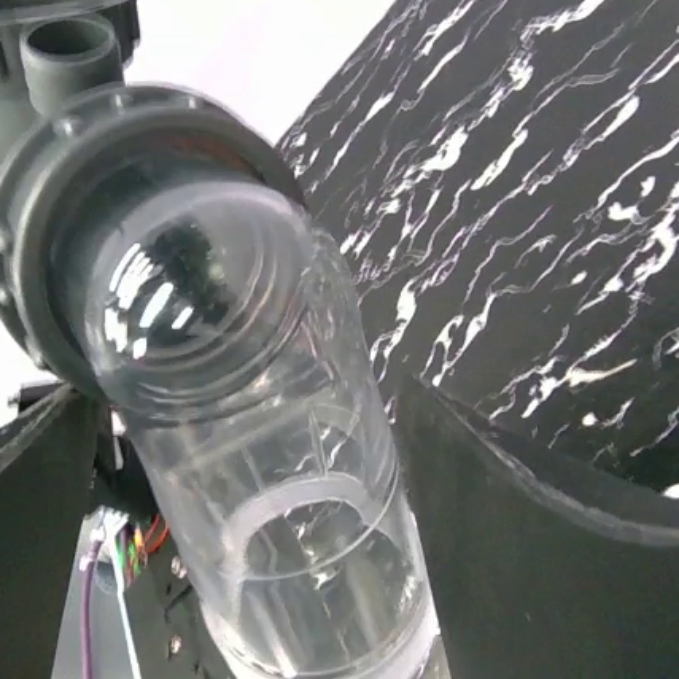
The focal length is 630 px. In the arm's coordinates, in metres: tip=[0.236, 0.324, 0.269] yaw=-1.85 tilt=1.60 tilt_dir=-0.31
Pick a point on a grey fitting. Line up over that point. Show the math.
Grey fitting: at (69, 54)
Where the gripper would land: (616, 614)
Offset right in the picture ≈ 0.004 m
Offset up in the picture ≈ 0.060 m
Picture right, in the arm's axes = (cos(yaw), sin(yaw)) = (cos(-1.85), sin(-1.85)) = (-0.276, -0.961)
Picture up, in the arm's axes = (-sin(yaw), cos(yaw)) = (0.961, -0.276)
Move = offset right * picture right + offset up * picture up = 0.004 * (-0.276, -0.961) + 0.060 * (0.961, -0.276) = (0.057, -0.020) m
Target = tip + move = (0.236, 0.324) + (0.057, -0.020) = (0.293, 0.304) m
Length of the move = sqrt(0.057^2 + (-0.020)^2) = 0.060 m
Lined up before the move (within 0.02 m)? 0.060 >= 0.02, so no
